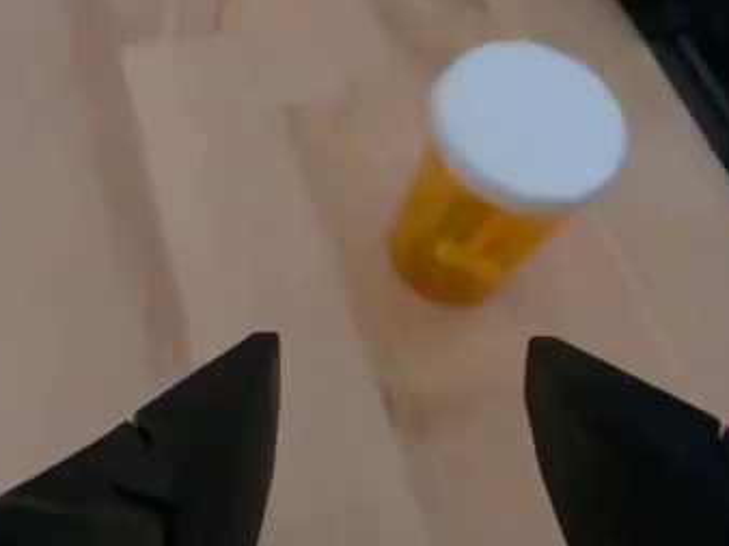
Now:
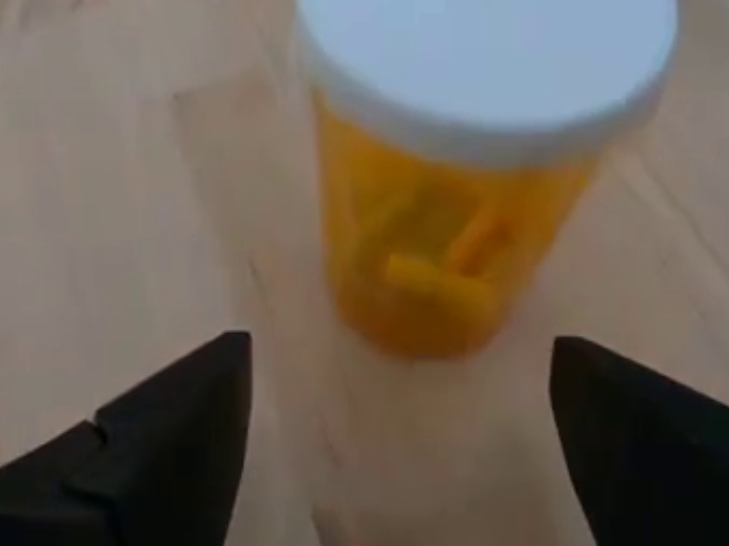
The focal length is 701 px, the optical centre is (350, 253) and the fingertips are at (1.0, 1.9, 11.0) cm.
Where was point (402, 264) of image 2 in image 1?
[446, 246]
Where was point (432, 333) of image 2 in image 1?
[458, 291]
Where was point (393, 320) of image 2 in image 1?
[435, 280]
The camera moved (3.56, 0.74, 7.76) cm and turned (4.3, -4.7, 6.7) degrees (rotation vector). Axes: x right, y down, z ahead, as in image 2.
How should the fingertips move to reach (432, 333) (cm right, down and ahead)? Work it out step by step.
In image 1: (458, 291)
Lens distortion: small
Without the rotation = (458, 291) rotated by (-4.3, 4.7, -6.7) degrees = (525, 328)
Shift in x = 525 - 432 = 93 px
Pixels from centre = 525 - 350 = 175 px
Depth = (focal length * move right - pixels from centre * move ahead) / shift = (701 * 3.56 - 175 * 7.76) / 93 = (2495.56 - 1358) / 93 = 1137.56 / 93 = 12.2 cm
Right of the camera = (x - centre x) * depth / focal length = (432 - 350) * 12.2 / 701 = 1.4 cm
Down from the camera = (y - centre y) * depth / focal length = (333 - 253) * 12.2 / 701 = 1.4 cm
From the fingertips = (right, down, depth) - fingertips = (1.4, 1.4, 12.2) - (1.0, 1.9, 11.0) = (0.4, -0.5, 1.2) cm
Between the fingers? maybe
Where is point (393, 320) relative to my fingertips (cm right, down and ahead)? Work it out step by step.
In image 1: (435, 280)
Lens distortion: small
Without the rotation = (435, 280) rotated by (-4.3, 4.7, -6.7) degrees = (500, 320)
Shift in x = 500 - 393 = 107 px
Pixels from centre = 500 - 350 = 150 px
Depth = (focal length * move right - pixels from centre * move ahead) / shift = (701 * 3.56 - 150 * 7.76) / 107 = (2495.56 - 1164) / 107 = 1331.56 / 107 = 12.4 cm
Right of the camera = (x - centre x) * depth / focal length = (393 - 350) * 12.4 / 701 = 0.8 cm
Down from the camera = (y - centre y) * depth / focal length = (320 - 253) * 12.4 / 701 = 1.2 cm
From the fingertips = (right, down, depth) - fingertips = (0.8, 1.2, 12.4) - (1.0, 1.9, 11.0) = (-0.2, -0.7, 1.4) cm
Between the fingers? no
